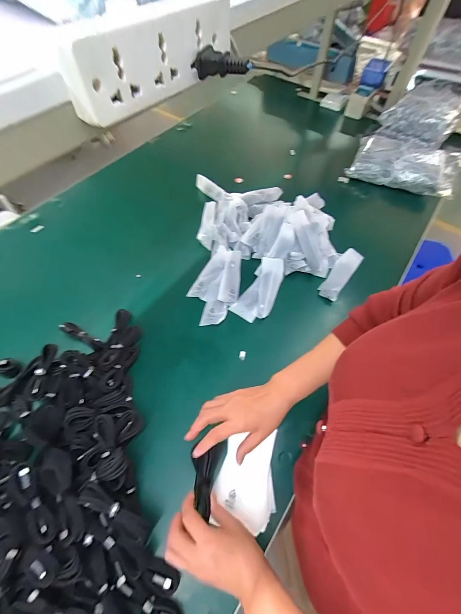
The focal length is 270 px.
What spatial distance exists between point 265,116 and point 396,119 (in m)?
0.514

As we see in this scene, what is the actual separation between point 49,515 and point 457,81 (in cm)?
180.2

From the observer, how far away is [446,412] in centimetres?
17.5

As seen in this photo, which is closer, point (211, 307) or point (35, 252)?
point (211, 307)

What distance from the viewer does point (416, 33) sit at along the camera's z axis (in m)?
1.048

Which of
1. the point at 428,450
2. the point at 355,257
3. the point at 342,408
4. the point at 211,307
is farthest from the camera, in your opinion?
the point at 355,257

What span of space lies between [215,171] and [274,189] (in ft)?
2.340

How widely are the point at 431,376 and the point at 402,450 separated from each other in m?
0.056

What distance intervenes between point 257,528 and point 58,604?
0.939 feet

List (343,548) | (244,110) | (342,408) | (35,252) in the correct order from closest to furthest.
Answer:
(343,548), (342,408), (35,252), (244,110)

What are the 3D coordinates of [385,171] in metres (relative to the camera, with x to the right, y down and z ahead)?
(0.521, -0.457, 0.904)

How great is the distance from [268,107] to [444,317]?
1.240 metres

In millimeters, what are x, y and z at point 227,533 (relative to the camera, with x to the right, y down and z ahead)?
(-4, 290, 344)

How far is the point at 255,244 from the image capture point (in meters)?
0.719

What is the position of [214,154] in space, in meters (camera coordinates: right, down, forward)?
(-0.076, -0.741, 1.300)

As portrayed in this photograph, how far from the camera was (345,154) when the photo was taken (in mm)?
1148

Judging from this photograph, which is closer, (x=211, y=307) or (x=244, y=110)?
(x=211, y=307)

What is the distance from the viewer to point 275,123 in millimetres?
1220

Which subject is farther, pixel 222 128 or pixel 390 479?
pixel 222 128

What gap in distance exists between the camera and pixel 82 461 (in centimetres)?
43.0

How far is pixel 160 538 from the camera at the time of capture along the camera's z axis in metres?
0.437

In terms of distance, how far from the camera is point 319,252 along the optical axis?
0.690 metres

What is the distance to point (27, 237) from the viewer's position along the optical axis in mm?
772
